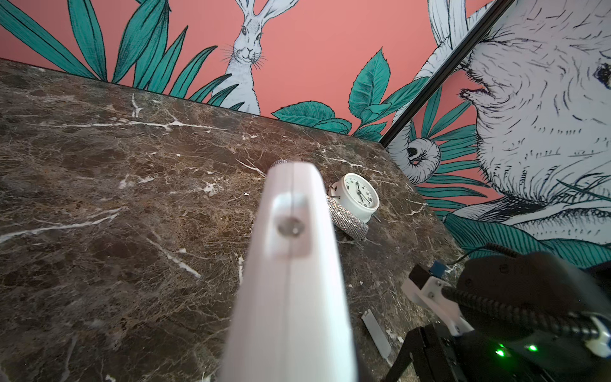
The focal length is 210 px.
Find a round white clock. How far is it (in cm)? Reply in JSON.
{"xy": [353, 191], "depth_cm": 49.3}
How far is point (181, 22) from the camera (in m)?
0.422
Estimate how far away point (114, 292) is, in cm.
23.3
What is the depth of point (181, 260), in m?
0.282
